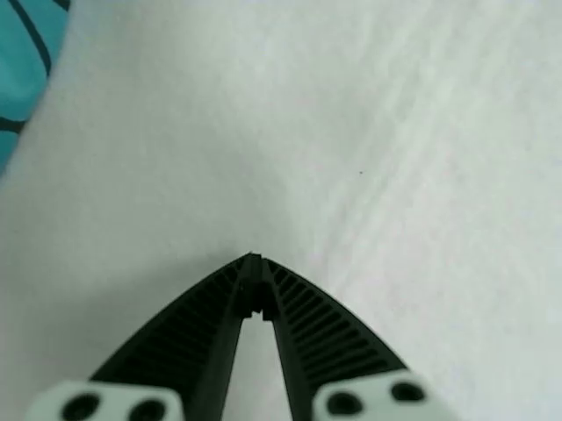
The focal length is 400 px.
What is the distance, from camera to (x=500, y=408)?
12.8 cm

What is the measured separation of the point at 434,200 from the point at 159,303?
10.0 centimetres

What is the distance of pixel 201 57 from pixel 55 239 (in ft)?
0.27

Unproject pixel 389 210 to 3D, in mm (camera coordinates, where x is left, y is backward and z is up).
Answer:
(-35, -128, 0)

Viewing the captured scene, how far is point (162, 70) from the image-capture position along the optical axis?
0.13 m

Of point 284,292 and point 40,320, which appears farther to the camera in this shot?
point 40,320

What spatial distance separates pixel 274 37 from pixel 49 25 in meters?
0.07

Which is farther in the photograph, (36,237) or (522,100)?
(36,237)

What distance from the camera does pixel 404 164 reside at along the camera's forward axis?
126 millimetres

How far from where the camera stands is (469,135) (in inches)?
4.83

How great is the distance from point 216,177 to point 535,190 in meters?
0.10

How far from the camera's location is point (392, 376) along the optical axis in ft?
0.24

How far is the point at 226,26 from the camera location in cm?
12.9

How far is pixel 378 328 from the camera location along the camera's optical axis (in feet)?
0.43

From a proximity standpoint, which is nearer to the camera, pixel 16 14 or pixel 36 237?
pixel 16 14

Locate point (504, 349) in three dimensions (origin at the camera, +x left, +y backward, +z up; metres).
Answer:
(-0.071, -0.127, -0.044)

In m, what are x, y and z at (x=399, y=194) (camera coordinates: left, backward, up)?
(-0.038, -0.127, 0.005)

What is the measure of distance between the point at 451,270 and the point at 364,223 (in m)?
0.03

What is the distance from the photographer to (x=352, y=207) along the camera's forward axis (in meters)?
0.13

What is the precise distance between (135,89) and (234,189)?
4.7 cm

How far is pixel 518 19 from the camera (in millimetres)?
118
